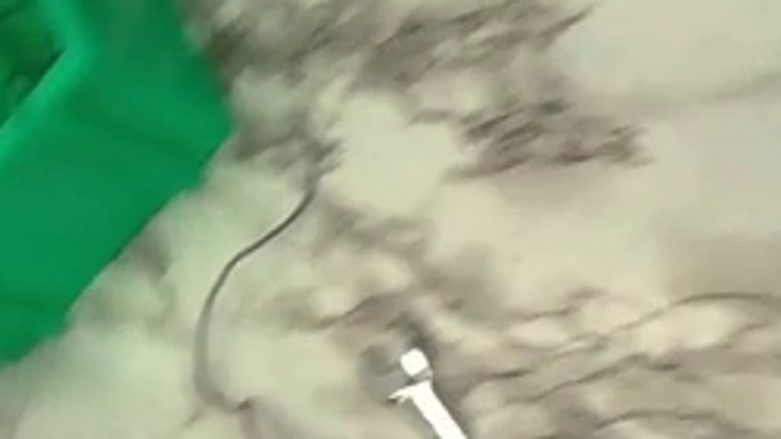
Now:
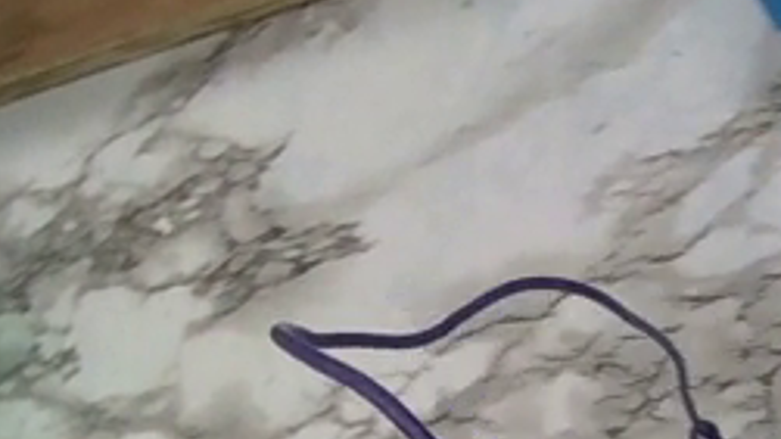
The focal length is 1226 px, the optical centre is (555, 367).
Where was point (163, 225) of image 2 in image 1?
[445, 51]
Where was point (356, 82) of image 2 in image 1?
out of view
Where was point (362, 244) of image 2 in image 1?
[637, 157]
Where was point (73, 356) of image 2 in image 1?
[334, 151]
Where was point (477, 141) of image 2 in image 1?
[779, 96]
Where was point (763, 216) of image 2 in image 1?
out of view
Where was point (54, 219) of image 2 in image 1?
out of view
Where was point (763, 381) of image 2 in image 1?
out of view
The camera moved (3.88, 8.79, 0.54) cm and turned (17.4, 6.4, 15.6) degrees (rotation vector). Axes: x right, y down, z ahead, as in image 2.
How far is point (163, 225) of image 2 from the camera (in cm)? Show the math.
Match in image 1: (445, 51)
Lens distortion: small
Corrected for the turn = (445, 51) rotated by (-17.4, -6.4, -15.6) degrees = (280, 483)
Shift in y = 483 - 225 = 258 px
Pixels from centre = 483 - 367 = 116 px
Depth = (focal length × move down - pixels from centre × move ahead) / shift = (1226 × 8.79 - 116 × 0.54) / 258 = (10776.54 - 62.64) / 258 = 10713.9 / 258 = 41.5 cm
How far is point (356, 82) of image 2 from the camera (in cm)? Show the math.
Match in image 1: out of view, so can't triangulate
Estimated depth ≈ 39.1 cm
